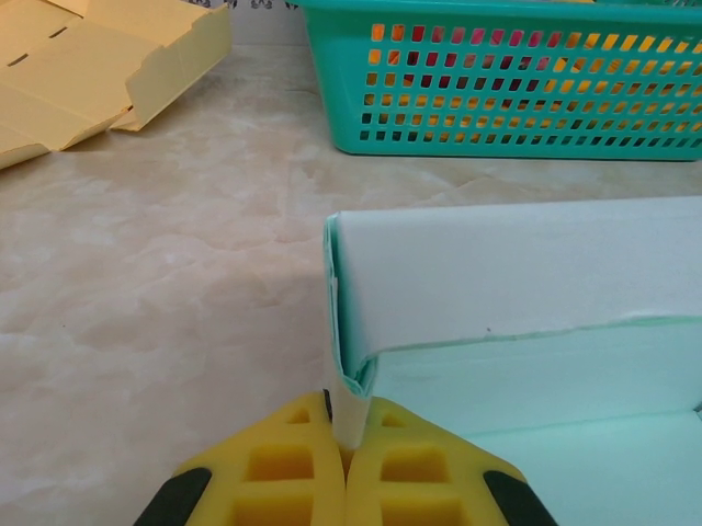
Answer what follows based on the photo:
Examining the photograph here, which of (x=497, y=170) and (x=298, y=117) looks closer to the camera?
(x=497, y=170)

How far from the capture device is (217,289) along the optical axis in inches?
8.15

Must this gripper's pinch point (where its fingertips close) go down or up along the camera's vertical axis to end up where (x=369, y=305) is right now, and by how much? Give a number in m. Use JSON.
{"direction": "up", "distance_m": 0.028}

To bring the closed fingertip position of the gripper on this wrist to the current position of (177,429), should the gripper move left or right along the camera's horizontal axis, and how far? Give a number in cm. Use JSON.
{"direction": "left", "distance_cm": 6.2}

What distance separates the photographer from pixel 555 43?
229mm

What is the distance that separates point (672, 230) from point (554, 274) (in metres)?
0.035

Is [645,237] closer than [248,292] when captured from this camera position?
Yes

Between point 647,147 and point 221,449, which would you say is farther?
point 647,147

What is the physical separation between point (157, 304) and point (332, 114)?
15.7 centimetres

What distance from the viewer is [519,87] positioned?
252mm

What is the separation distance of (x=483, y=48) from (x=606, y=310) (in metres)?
0.202

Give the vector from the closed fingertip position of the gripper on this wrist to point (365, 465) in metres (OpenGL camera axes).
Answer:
(0.003, 0.004, 0.029)

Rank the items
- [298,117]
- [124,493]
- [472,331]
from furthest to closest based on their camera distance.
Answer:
[298,117], [124,493], [472,331]

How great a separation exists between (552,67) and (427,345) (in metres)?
0.238

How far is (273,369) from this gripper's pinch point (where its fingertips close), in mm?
89

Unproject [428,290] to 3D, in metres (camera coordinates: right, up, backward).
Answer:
(0.015, -0.004, -0.075)

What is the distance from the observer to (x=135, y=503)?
13.9cm

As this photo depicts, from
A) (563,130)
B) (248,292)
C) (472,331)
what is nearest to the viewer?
(472,331)

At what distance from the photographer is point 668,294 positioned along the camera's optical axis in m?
0.077

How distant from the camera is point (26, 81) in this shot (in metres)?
0.349

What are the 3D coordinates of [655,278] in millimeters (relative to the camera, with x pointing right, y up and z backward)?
(58, -2, -79)

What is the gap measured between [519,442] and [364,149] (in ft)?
0.664

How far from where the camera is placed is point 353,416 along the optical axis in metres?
0.067

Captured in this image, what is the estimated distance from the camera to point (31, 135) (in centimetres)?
29.5

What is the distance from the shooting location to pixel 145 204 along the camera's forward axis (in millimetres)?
250

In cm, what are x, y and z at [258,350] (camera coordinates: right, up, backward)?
(-3.6, -3.6, -18.4)

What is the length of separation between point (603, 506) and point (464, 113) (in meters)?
0.215
